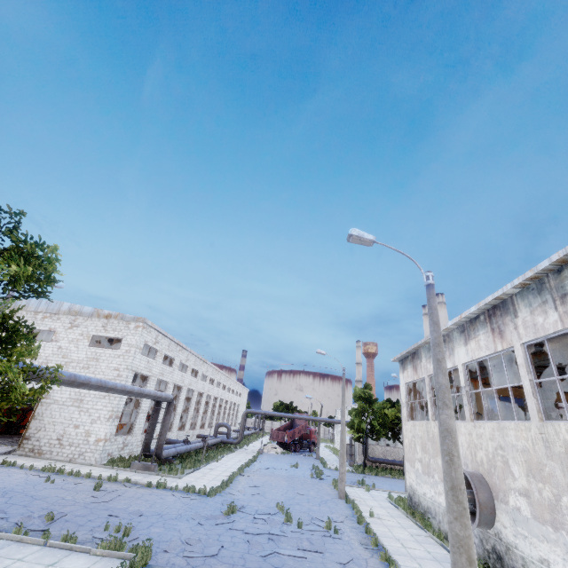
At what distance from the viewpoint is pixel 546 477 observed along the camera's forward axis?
8.98 m

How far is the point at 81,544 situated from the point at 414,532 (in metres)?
15.2

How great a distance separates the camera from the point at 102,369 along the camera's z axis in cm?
2398

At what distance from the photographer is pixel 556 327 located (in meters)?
9.08

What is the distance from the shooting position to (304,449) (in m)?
51.8

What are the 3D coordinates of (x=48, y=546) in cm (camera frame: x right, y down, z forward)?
(-764, 851, 921)

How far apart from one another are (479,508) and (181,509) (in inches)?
521

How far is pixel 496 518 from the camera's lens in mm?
10953

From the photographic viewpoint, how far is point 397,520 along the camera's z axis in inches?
651

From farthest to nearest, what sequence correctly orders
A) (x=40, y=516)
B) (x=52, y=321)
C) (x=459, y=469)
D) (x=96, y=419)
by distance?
1. (x=52, y=321)
2. (x=96, y=419)
3. (x=40, y=516)
4. (x=459, y=469)

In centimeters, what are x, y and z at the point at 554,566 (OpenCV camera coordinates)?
(805, 842, 846)

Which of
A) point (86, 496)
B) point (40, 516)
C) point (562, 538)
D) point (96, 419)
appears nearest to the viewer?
point (562, 538)

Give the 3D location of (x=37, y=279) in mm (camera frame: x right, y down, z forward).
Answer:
(-7595, -151, 8758)

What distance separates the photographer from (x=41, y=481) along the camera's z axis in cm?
1573

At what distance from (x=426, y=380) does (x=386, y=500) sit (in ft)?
35.0

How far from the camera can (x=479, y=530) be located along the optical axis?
11.9 meters

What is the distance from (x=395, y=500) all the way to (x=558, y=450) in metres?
15.5

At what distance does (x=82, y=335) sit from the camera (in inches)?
999

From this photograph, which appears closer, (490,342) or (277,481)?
(490,342)

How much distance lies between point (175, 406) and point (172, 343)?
30.2ft

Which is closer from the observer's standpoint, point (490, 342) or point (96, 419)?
point (490, 342)

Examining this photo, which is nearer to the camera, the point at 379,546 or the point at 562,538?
the point at 562,538

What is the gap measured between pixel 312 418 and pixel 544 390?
26.5m
